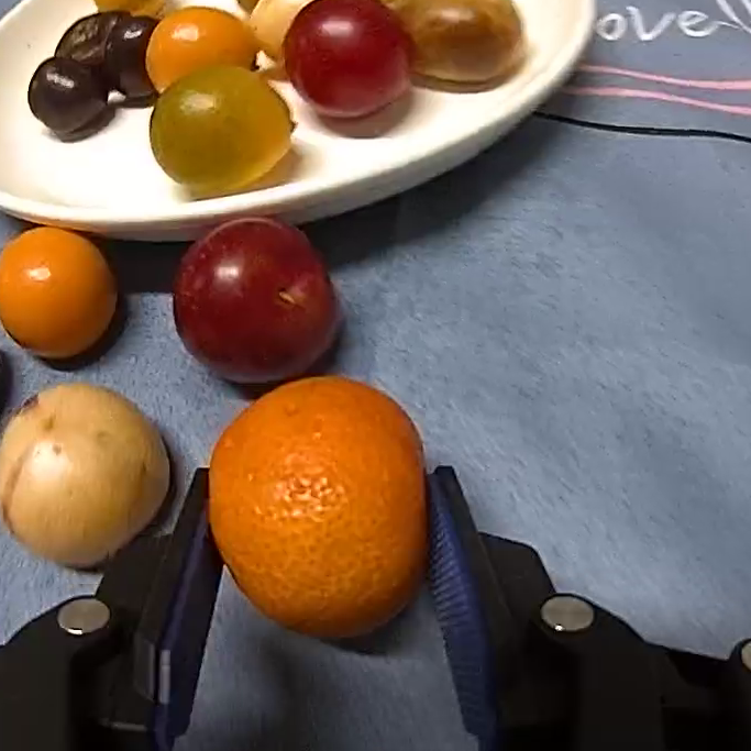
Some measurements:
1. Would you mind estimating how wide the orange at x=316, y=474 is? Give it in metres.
roughly 0.034 m
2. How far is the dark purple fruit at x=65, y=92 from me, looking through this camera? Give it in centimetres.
roughly 22.7 cm
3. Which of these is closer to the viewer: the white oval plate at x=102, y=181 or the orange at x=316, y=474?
the orange
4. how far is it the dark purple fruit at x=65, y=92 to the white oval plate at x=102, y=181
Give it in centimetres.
roughly 4.2 cm
